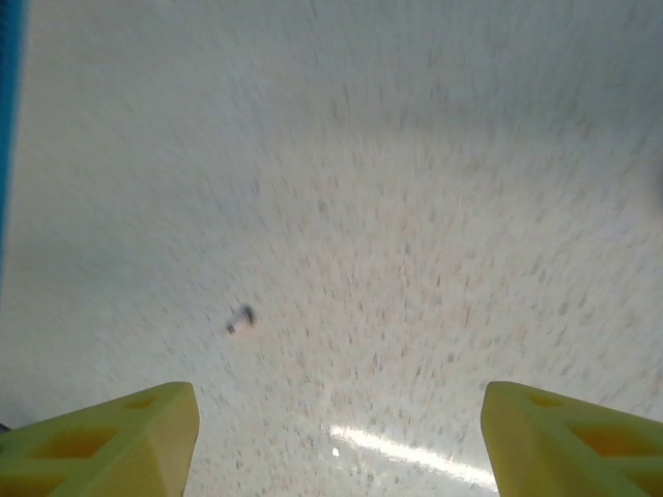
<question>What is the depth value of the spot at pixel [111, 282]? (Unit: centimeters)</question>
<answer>about 40.8 cm</answer>
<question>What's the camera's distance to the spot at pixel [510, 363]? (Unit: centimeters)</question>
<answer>about 23.9 cm</answer>
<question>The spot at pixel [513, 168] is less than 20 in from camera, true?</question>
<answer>yes</answer>
